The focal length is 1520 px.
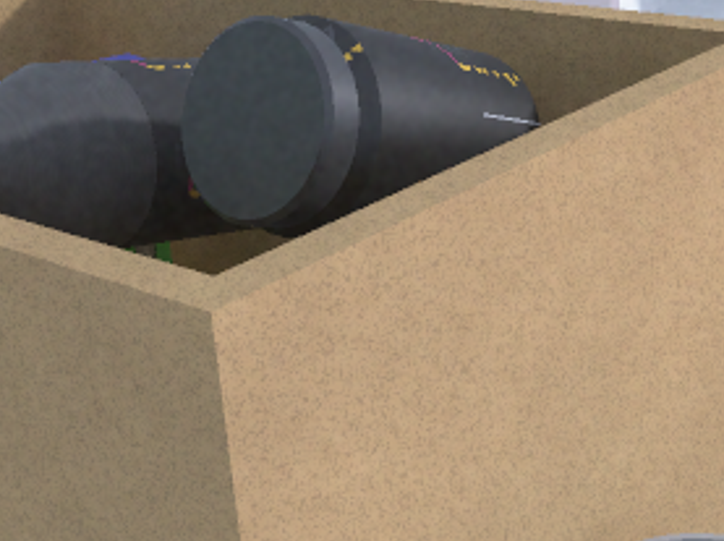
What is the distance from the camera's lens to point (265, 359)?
0.328 meters

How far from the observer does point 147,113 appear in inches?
19.91

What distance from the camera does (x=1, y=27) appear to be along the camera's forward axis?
27.36 inches

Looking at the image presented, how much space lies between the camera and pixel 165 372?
1.087 feet

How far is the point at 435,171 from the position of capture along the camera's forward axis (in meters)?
0.466

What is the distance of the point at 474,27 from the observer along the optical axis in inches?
22.05

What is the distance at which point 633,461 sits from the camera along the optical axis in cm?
46.1
